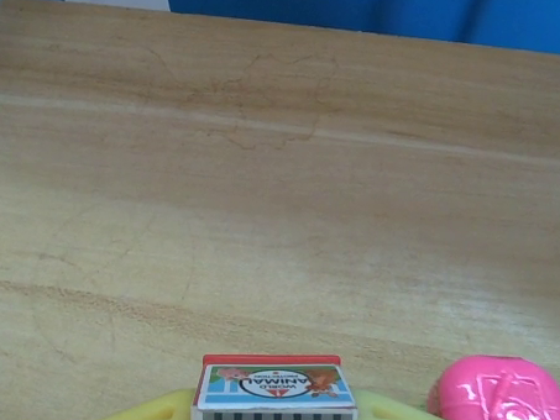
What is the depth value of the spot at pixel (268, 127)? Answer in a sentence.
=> The range from the camera to the spot at pixel (268, 127) is 6.7 inches.
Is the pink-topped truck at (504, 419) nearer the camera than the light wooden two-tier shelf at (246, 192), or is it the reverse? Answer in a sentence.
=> The pink-topped truck at (504, 419) and the light wooden two-tier shelf at (246, 192) differ in depth, and the closer of them is the pink-topped truck.
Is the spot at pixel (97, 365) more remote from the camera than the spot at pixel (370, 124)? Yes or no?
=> no
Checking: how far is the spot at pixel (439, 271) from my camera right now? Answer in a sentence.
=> In this image, the depth of the spot at pixel (439, 271) is roughly 5.6 inches.
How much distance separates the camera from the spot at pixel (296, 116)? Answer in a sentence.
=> The spot at pixel (296, 116) has a depth from the camera of 6.8 inches.
